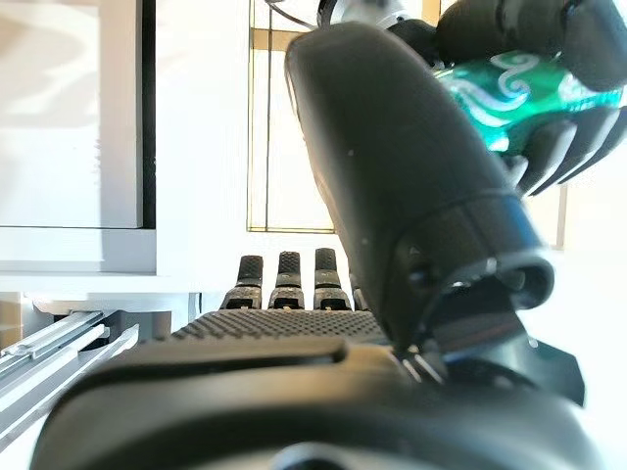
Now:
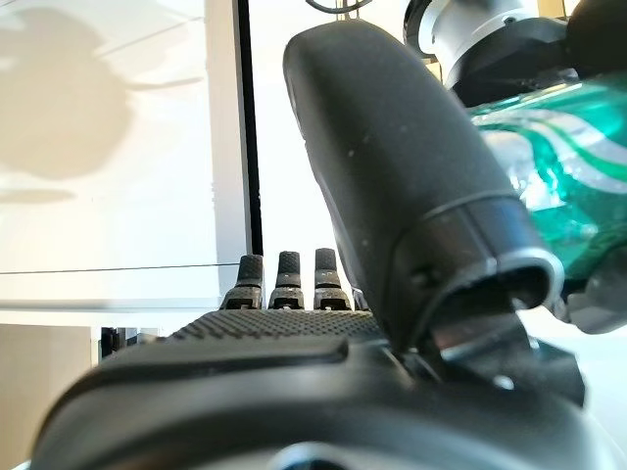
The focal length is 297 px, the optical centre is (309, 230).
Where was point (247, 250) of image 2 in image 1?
[137, 214]
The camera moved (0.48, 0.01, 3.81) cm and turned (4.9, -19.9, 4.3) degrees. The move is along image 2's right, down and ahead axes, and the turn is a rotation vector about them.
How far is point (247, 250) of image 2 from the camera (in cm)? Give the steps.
Match in image 1: (137, 214)
Lens distortion: small
Without the rotation = (137, 214) rotated by (-4.9, 19.9, -4.3) degrees = (256, 248)
Parallax in x = 256 - 247 = 9 px, too small to triangulate
Depth by eye: about 34.6 cm
